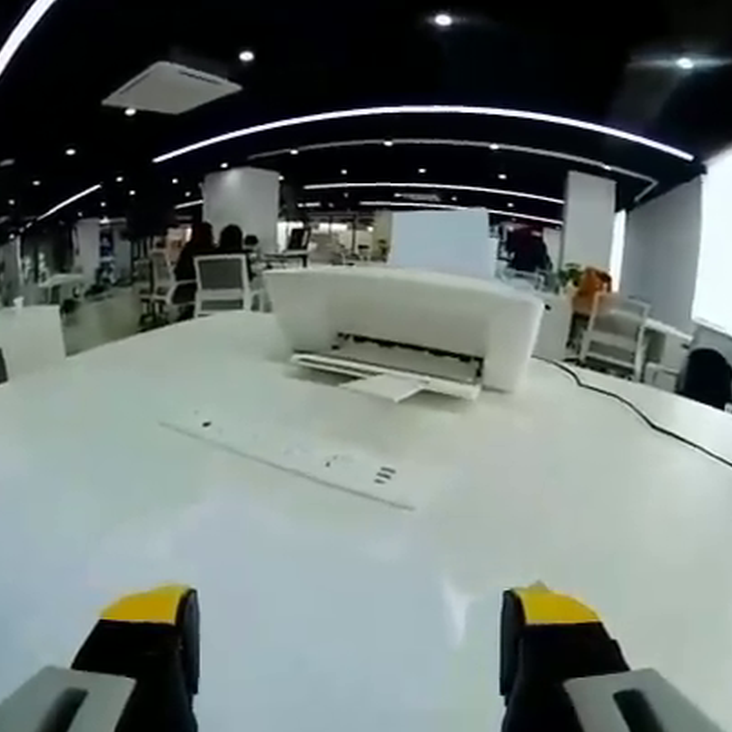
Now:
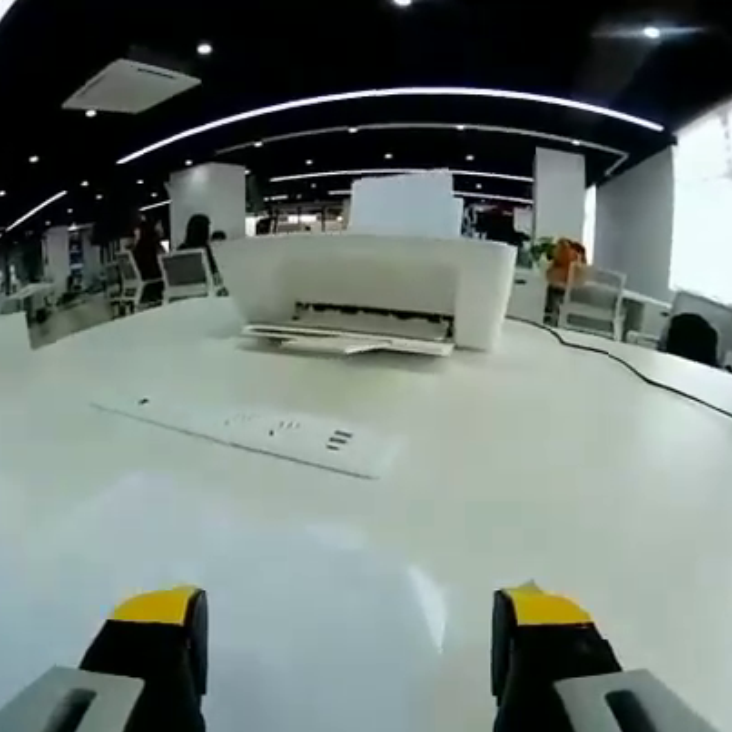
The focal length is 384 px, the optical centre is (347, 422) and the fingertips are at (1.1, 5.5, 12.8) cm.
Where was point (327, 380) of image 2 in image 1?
[366, 413]
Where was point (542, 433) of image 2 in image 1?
[554, 476]
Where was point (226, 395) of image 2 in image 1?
[268, 419]
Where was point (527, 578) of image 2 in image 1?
[536, 580]
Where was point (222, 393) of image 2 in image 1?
[265, 417]
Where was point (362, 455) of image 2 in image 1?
[400, 487]
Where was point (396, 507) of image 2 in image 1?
[429, 535]
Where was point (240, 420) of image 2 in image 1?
[283, 445]
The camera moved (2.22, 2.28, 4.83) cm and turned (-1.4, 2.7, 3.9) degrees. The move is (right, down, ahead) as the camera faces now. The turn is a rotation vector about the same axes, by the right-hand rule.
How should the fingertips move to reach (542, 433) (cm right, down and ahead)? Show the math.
Same point in image 1: (554, 476)
Lens distortion: too large to triangulate
Estimated depth: about 28.0 cm
Right of the camera: about 15.6 cm
Down from the camera: about 0.9 cm
From the fingertips = (right, down, depth) - fingertips = (15.6, 0.9, 28.0) - (1.1, 5.5, 12.8) = (14.5, -4.6, 15.2) cm
Between the fingers? no
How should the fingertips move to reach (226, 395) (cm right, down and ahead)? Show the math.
Same point in image 1: (268, 419)
Lens distortion: too large to triangulate
Estimated depth: about 34.4 cm
Right of the camera: about -11.3 cm
Down from the camera: about -2.5 cm
From the fingertips = (right, down, depth) - fingertips = (-11.3, -2.5, 34.4) - (1.1, 5.5, 12.8) = (-12.4, -8.0, 21.6) cm
Between the fingers? no
